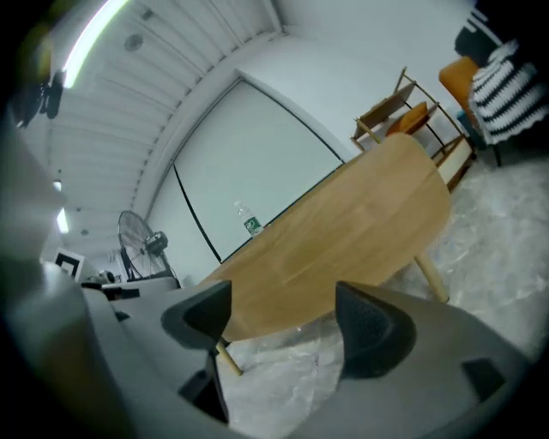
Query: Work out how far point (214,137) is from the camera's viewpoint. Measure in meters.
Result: 1.514 m
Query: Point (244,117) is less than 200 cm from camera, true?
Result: yes
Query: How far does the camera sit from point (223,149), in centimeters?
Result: 147.3 cm
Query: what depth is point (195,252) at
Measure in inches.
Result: 68.9 in
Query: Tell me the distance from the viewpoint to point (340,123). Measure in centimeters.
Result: 86.7 cm
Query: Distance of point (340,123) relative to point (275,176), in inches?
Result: 30.1 in
